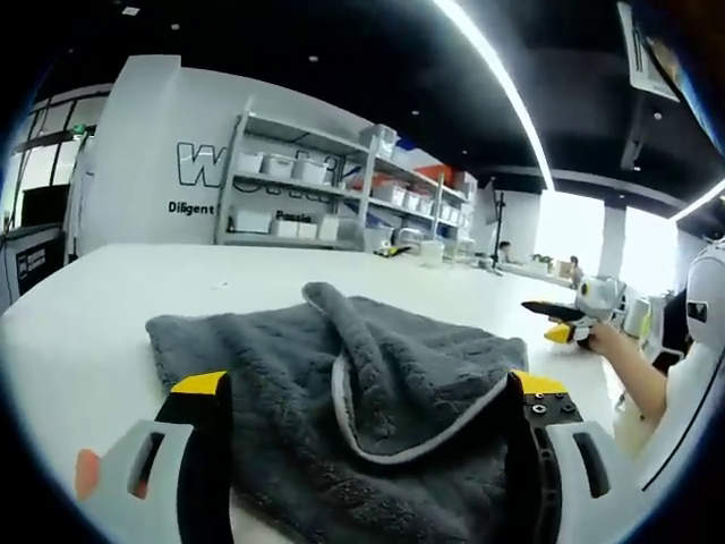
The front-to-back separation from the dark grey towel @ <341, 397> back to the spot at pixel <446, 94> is 2.2 metres.
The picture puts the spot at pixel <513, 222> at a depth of 5.2 metres.
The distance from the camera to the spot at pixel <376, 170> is 3.4 metres.
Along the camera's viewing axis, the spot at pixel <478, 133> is 3.2 metres out.
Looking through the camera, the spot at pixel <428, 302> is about 0.5 metres away.
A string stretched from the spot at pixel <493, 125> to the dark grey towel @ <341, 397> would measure 4.0 metres.
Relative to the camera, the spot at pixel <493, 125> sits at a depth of 2.8 metres.
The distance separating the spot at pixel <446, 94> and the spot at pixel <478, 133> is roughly 1.2 metres.
